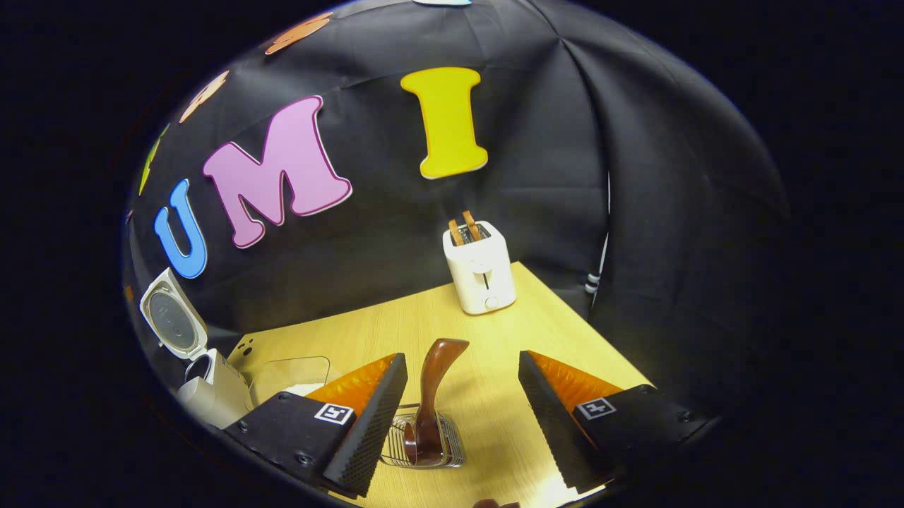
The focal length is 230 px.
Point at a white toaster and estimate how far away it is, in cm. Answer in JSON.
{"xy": [478, 258], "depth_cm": 42.2}
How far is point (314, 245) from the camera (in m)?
0.475
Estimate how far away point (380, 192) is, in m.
0.463
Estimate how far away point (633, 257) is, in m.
0.454
